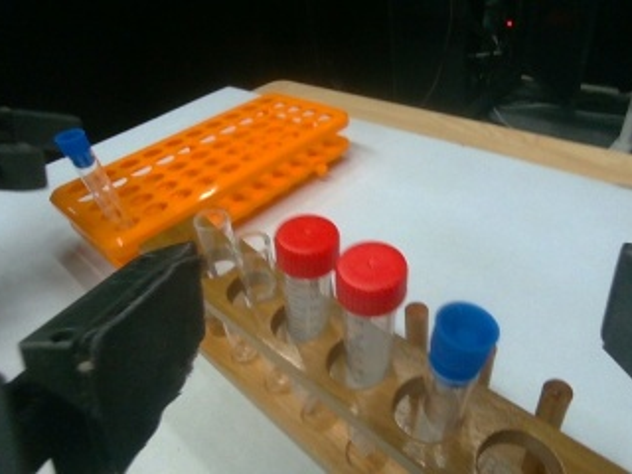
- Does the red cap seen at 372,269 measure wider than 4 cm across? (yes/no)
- No.
